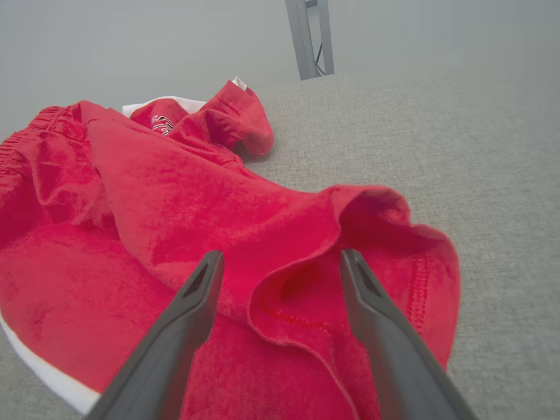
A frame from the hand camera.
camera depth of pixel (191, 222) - 13.3 centimetres
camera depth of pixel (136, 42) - 53.7 centimetres
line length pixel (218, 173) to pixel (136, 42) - 55.7 centimetres
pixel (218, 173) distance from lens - 13.8 centimetres
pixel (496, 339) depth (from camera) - 8.9 centimetres
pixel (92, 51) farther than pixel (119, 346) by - 42.8 centimetres
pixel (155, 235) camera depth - 13.1 centimetres
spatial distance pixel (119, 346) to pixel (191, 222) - 6.2 centimetres
